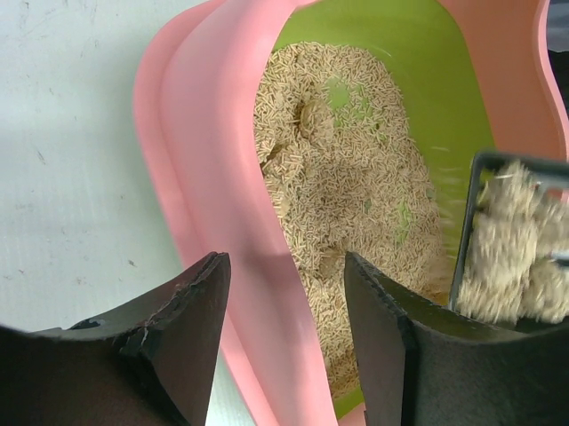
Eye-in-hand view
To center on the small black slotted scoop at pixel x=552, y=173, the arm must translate right.
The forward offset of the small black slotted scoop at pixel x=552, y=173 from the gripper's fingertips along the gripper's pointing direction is 50 millimeters.
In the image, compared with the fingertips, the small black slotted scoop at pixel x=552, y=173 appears higher.
